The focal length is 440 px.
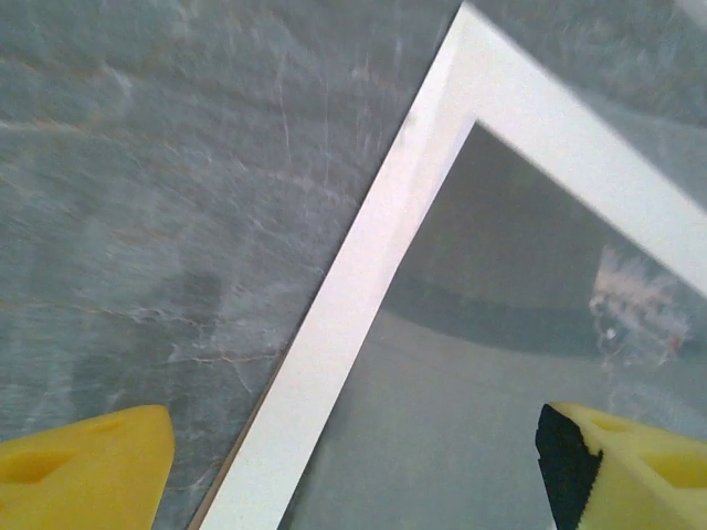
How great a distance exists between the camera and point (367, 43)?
18.7 centimetres

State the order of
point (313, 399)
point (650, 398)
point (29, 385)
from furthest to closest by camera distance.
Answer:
point (650, 398), point (313, 399), point (29, 385)

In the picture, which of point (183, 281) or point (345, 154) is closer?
point (183, 281)

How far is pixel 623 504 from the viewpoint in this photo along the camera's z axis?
2.52 inches

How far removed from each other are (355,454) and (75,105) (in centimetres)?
15.8

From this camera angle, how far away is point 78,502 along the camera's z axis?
0.216 feet

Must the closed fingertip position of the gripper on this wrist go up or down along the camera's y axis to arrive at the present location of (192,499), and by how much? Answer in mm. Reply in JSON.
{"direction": "down", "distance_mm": 44}

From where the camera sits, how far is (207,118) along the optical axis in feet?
0.521

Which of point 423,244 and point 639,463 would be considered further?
point 423,244

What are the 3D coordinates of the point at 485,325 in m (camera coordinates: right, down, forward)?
(0.061, 0.026, 0.193)

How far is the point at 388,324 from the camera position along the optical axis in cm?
17.7

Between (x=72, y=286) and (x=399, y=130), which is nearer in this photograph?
(x=72, y=286)

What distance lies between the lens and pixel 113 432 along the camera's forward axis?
7.8 centimetres

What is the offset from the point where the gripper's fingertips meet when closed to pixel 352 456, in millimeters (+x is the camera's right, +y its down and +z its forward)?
(1, 38, 72)

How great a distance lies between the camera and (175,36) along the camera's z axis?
0.515 ft

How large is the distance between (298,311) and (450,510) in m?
0.104

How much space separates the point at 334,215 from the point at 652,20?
0.246 m

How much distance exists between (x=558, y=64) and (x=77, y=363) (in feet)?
0.846

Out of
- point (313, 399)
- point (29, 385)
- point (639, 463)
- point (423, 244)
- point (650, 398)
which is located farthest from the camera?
point (650, 398)

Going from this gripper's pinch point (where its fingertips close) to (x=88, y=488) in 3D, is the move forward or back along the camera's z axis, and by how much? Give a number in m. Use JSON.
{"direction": "back", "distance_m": 0.026}

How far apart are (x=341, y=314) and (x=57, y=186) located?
0.350 ft

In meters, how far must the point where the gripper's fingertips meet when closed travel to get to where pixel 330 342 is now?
0.075

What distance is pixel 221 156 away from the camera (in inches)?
6.28

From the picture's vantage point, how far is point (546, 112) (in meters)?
0.221

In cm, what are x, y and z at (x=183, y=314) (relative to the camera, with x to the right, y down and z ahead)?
(-5.7, 1.7, 15.0)

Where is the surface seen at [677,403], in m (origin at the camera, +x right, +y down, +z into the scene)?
(0.181, 0.075, 0.236)

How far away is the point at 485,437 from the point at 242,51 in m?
0.188
